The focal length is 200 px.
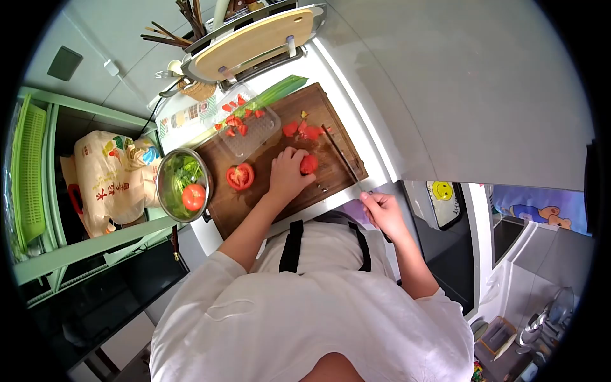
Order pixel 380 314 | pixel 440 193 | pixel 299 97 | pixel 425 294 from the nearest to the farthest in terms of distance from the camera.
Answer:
pixel 380 314, pixel 425 294, pixel 299 97, pixel 440 193

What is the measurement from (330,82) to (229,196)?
421 millimetres

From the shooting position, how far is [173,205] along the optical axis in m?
0.52

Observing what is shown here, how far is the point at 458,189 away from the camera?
589 mm

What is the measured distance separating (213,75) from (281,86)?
0.610 feet

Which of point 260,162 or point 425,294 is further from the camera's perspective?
point 260,162

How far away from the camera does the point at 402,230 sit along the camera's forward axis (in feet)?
1.14

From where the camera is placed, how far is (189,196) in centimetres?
45.1

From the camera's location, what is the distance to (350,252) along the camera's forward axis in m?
0.35

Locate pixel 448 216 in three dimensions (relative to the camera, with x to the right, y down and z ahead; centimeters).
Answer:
(62.9, 11.6, 66.6)

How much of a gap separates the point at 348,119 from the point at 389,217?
283 millimetres

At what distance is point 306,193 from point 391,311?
0.36 meters

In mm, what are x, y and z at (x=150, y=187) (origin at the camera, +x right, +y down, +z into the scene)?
(-463, -5, 466)

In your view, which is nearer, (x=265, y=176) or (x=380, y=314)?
(x=380, y=314)

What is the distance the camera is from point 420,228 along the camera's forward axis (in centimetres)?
111.9

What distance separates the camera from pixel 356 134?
1.626 feet

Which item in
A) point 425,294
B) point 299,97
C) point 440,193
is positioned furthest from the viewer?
point 440,193

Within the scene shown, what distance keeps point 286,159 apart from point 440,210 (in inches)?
28.62

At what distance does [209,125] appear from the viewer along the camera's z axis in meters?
0.49

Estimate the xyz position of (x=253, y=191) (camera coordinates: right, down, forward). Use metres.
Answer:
(-0.129, 0.007, 0.505)

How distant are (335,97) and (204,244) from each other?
0.57 metres

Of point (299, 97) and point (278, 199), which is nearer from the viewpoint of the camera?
point (278, 199)

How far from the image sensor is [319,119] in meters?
0.49
